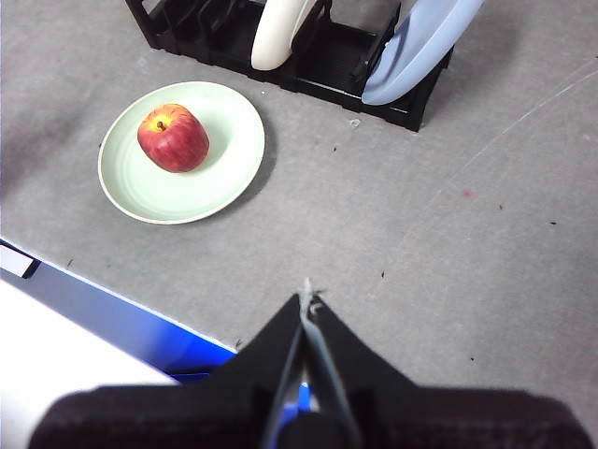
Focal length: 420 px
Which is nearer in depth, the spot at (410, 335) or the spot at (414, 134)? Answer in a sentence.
Looking at the spot at (410, 335) and the spot at (414, 134), what sits nearer the lens is the spot at (410, 335).
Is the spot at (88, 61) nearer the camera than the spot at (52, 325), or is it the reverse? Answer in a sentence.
Measured from the camera, the closer of the spot at (88, 61) and the spot at (52, 325) is the spot at (52, 325).
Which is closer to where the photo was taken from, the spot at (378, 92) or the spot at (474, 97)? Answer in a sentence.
Looking at the spot at (378, 92) and the spot at (474, 97), what sits nearer the lens is the spot at (378, 92).
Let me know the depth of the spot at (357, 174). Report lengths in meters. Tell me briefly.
The scene depth at the spot at (357, 174) is 0.490 meters.
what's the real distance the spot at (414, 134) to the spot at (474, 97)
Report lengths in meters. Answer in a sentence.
The Euclidean distance from the spot at (414, 134) to the spot at (474, 97) measures 0.090 meters.
